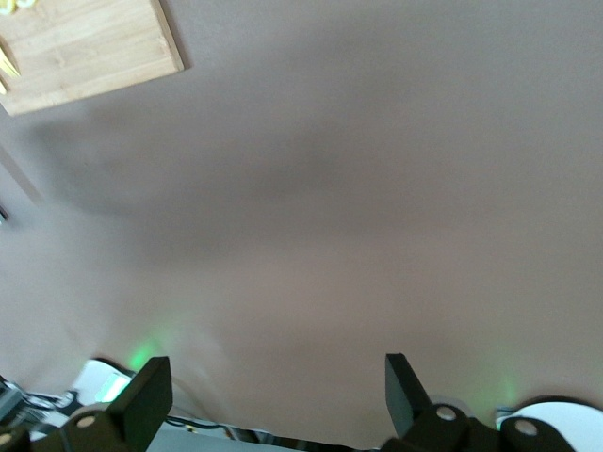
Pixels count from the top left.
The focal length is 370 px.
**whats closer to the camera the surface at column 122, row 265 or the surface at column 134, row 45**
The surface at column 134, row 45 is in front.

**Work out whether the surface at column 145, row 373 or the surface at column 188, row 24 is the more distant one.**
My answer is the surface at column 188, row 24.

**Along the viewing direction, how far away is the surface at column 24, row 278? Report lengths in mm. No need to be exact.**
About 844 millimeters from the camera.

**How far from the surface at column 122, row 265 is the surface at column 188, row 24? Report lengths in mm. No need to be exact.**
I get 473 millimeters.

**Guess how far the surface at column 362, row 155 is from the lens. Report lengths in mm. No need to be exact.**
Looks like 437 millimeters.

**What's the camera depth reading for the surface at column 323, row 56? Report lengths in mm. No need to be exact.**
Around 388 millimeters.

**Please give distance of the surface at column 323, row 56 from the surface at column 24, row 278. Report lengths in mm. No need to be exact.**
Somewhere around 868 millimeters.

